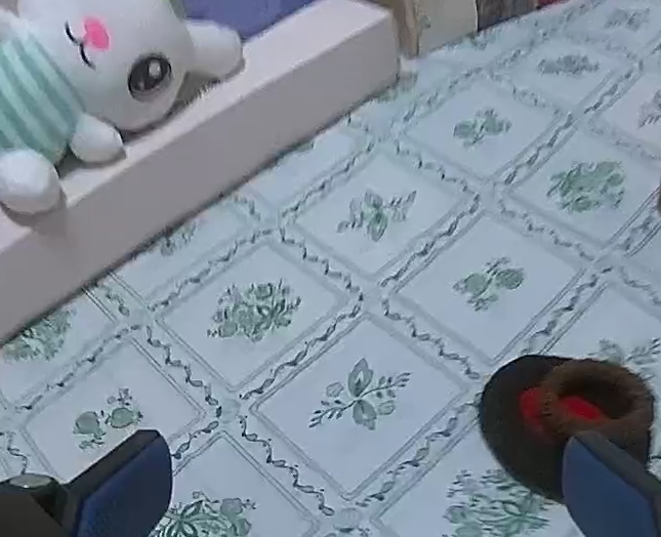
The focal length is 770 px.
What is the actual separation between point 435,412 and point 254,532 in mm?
103

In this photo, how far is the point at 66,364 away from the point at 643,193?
1.162ft

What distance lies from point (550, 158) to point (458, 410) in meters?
0.193

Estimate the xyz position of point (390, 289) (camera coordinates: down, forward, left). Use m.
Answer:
(0.011, 0.418, -0.033)

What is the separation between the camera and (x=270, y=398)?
1.251 ft

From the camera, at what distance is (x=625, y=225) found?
42.3cm

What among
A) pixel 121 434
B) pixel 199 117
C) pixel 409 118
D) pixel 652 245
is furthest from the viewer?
pixel 409 118

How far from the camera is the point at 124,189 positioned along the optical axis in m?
0.438

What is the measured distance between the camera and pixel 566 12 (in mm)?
593

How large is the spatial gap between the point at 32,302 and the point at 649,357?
0.343 metres

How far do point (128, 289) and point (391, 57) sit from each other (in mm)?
244

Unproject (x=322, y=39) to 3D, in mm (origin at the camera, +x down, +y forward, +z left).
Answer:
(-153, 498, 6)

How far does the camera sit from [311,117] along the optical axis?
0.505 metres

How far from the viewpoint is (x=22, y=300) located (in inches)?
16.60

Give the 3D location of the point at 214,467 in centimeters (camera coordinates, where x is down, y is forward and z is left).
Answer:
(9.5, 35.7, 5.6)

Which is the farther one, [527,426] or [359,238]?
[359,238]

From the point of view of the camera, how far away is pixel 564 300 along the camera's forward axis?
39.5cm

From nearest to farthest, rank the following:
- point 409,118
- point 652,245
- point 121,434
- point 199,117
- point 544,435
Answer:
1. point 544,435
2. point 121,434
3. point 652,245
4. point 199,117
5. point 409,118

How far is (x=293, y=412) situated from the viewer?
37.3 cm

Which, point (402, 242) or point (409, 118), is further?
point (409, 118)

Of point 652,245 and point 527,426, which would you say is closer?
point 527,426

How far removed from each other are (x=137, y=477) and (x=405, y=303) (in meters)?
0.292

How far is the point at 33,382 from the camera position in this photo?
16.03 inches
